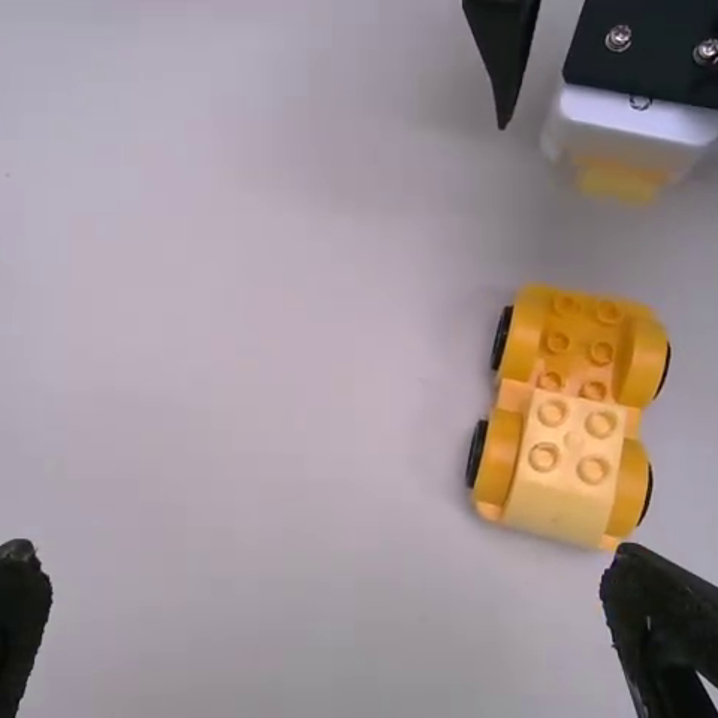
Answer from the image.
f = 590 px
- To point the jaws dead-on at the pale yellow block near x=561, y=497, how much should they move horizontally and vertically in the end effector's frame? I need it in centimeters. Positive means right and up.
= (8.1, -5.4)
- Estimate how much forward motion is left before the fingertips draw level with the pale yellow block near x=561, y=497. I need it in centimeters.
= 8.7
